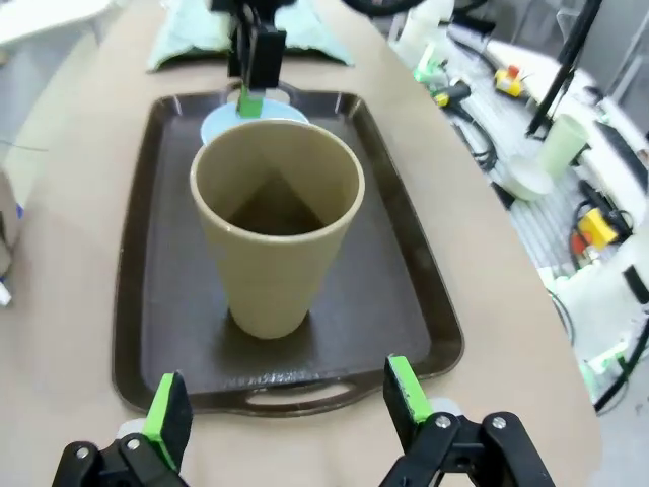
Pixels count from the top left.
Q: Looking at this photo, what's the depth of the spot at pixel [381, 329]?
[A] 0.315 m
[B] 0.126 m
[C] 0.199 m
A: A
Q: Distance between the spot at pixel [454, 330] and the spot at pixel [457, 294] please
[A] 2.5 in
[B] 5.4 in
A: A
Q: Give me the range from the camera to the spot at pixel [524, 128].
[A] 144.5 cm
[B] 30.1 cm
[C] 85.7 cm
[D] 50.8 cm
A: C
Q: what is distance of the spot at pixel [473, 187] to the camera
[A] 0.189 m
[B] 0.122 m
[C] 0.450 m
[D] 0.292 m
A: C
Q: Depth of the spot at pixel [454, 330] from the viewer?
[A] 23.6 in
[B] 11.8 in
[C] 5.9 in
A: B
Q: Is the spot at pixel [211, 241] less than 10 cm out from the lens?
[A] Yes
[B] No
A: B
